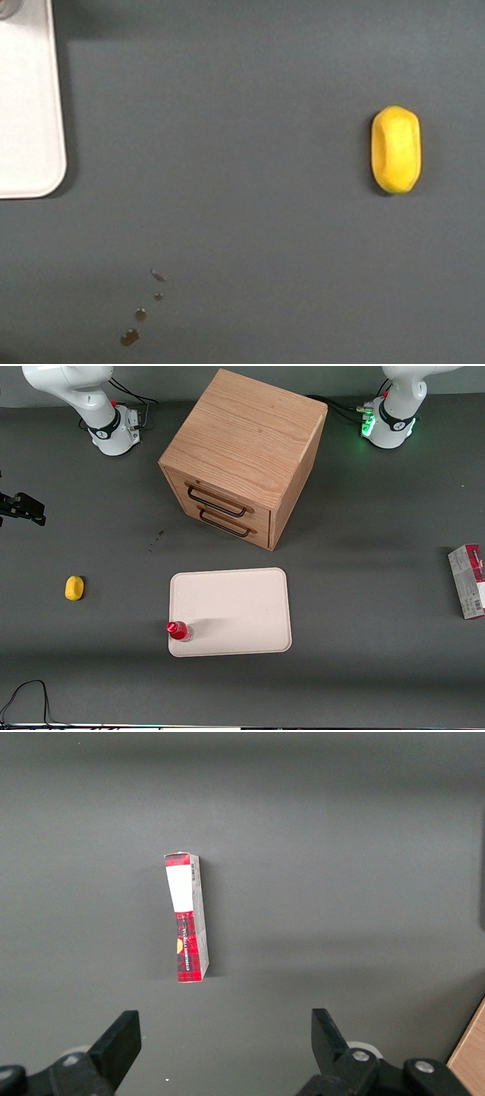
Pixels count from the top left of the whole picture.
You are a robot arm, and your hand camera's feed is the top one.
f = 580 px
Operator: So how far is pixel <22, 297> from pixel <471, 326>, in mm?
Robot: Best guess: 465 mm.
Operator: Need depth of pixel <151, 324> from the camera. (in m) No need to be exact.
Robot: 0.60 m.
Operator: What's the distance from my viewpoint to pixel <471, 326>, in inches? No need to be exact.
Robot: It's about 23 in away.
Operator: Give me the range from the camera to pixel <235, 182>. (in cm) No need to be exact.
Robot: It's about 57 cm away.
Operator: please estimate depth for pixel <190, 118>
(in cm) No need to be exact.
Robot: I'd estimate 57 cm.
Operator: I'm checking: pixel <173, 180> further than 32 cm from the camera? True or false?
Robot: true
